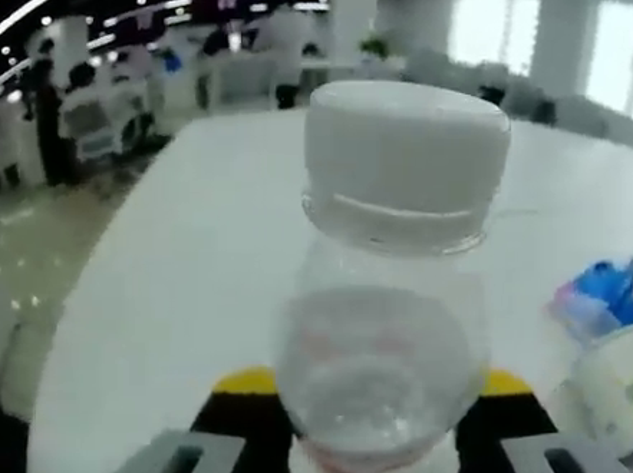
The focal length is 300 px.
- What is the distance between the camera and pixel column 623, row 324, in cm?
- It's 16.6 cm away.
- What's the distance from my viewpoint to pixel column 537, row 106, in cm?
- Pixel column 537, row 106 sits about 167.9 cm away.
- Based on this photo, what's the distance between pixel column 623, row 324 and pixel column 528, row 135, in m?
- ~0.843 m
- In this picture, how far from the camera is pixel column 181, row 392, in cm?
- Approximately 17.6 cm.
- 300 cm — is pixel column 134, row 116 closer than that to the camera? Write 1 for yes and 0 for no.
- 1
